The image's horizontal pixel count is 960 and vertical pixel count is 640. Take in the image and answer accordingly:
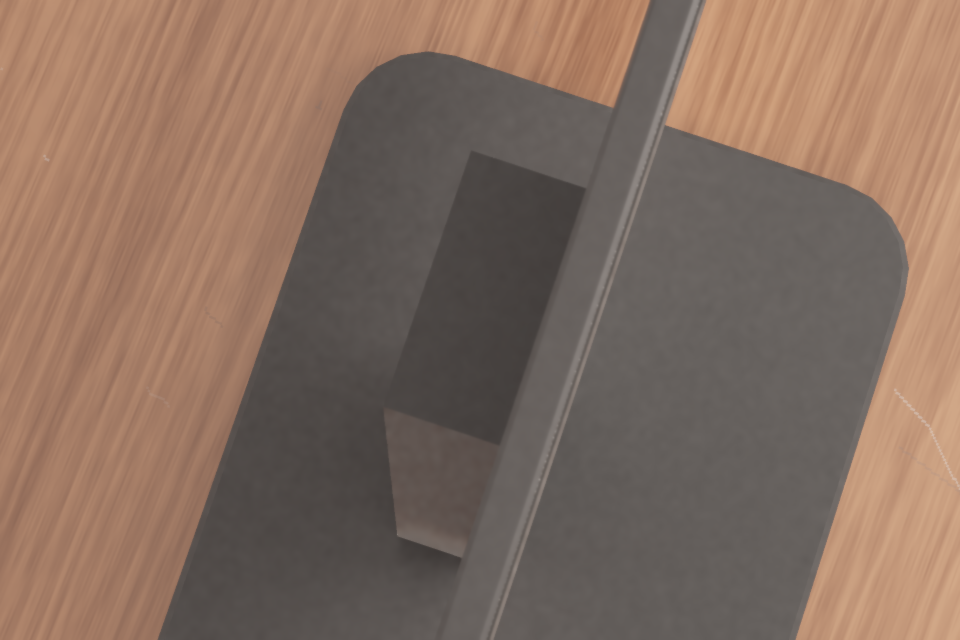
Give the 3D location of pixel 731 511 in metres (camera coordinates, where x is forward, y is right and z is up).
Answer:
(0.906, 0.071, -0.054)

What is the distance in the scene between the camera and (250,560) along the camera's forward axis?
902mm

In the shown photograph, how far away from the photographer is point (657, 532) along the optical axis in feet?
2.970

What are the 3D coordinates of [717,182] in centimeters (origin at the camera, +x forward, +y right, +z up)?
(92.2, 6.8, 4.0)

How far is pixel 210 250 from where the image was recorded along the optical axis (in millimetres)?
926

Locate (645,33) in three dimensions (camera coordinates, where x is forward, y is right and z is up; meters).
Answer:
(0.541, 0.028, 0.048)

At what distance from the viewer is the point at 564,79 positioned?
93.6 centimetres

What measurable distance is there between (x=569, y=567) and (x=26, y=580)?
15.4 centimetres

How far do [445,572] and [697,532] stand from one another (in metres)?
0.072

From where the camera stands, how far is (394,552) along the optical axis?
903 millimetres

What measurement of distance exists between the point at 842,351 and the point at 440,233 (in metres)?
0.120

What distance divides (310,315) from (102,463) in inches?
2.87

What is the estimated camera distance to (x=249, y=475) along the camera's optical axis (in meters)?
0.906

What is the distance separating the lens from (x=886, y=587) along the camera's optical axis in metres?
0.914

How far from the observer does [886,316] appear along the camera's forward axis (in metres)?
0.916

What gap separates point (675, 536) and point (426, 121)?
0.456ft

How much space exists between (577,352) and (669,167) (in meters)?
0.395

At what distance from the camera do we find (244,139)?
3.057 ft
